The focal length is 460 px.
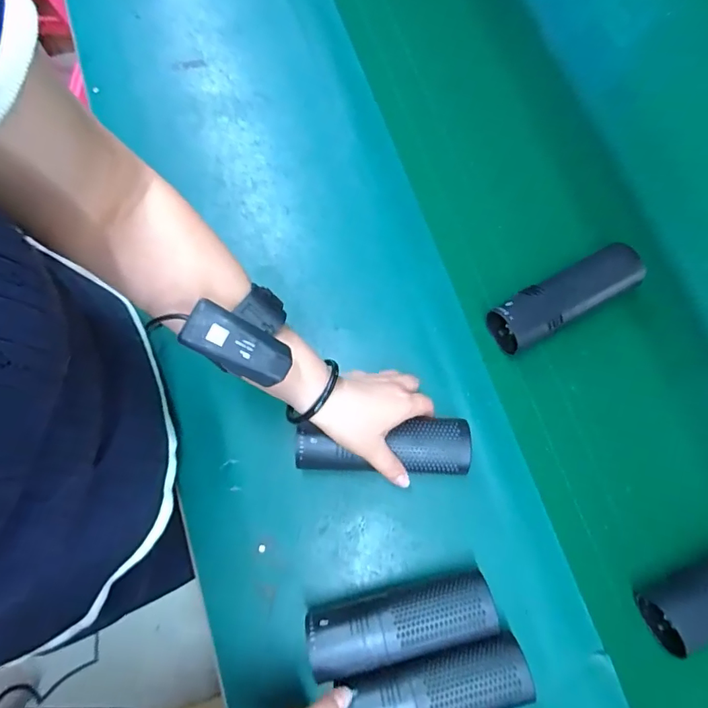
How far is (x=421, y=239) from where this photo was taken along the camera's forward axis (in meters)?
0.551

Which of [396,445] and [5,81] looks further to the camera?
[396,445]

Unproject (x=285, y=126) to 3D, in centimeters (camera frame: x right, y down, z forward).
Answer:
(-8.7, -28.9, 58.8)

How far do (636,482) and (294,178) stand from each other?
0.516 m

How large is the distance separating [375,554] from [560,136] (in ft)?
1.825

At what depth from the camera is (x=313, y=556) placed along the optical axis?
455 millimetres

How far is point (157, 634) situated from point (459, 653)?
1.001 metres

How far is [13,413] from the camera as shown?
178 millimetres

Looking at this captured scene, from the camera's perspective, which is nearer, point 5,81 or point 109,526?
point 5,81

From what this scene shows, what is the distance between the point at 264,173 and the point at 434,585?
1.601ft

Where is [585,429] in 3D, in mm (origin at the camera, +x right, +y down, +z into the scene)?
(251, 82, 502)

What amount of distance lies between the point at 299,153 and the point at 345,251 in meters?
0.141

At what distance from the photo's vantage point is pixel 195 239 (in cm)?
32.5

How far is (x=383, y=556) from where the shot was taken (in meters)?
0.459

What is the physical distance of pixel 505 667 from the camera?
0.386m

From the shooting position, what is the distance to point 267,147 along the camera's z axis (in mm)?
579

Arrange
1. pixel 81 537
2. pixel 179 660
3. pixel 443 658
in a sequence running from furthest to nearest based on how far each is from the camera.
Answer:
pixel 179 660 > pixel 443 658 > pixel 81 537

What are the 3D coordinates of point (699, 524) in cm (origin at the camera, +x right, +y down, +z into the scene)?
(35.2, 17.4, 47.2)

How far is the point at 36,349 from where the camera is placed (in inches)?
7.23

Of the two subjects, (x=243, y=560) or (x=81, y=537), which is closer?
(x=81, y=537)

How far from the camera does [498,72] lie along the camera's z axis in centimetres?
61.8

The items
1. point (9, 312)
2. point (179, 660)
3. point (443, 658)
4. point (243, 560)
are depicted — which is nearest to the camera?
point (9, 312)

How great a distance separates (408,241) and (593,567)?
40.7 centimetres
